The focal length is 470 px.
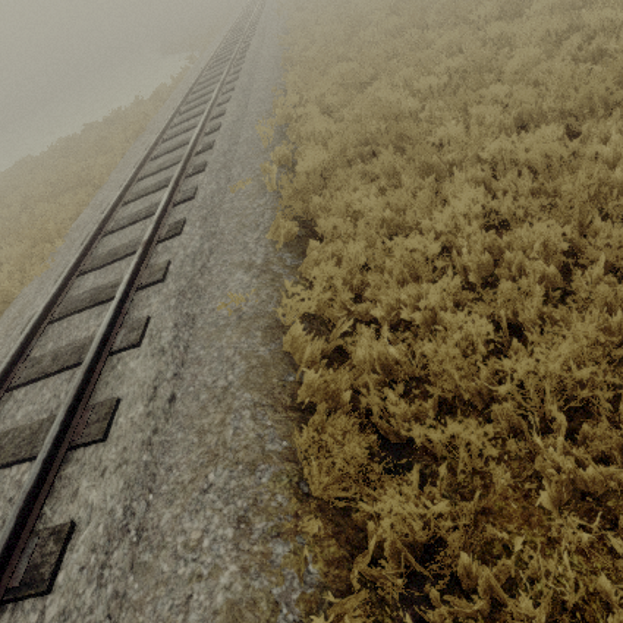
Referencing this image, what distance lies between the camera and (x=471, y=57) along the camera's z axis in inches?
326

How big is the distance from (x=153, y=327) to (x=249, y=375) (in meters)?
1.66

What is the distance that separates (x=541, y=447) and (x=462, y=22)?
10.7 m

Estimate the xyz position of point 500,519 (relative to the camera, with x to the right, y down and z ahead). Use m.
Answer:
(1.24, 1.35, 3.42)

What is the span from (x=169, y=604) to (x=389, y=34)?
13.8m

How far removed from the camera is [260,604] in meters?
3.18

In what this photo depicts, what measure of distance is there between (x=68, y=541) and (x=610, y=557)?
3695mm

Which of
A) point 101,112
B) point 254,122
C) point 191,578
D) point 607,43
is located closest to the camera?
point 191,578

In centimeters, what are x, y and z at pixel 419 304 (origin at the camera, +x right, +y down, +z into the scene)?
(101, -10, 455)

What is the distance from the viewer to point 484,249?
501 centimetres

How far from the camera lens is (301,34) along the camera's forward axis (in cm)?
1643

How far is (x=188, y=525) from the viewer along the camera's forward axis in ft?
11.9

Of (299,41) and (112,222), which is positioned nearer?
(112,222)

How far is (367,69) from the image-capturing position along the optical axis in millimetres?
10495

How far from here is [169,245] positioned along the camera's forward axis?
7.06 m

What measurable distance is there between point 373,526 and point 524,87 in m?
6.64

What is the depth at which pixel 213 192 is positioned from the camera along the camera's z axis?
319 inches

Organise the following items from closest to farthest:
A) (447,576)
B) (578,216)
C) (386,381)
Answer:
(447,576) → (386,381) → (578,216)

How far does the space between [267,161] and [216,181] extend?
1.14 meters

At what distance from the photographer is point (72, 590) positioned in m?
3.46

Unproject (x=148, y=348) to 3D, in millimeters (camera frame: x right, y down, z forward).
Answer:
(-1849, 389, 5252)

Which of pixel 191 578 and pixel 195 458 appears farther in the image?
pixel 195 458

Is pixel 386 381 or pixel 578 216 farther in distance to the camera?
pixel 578 216
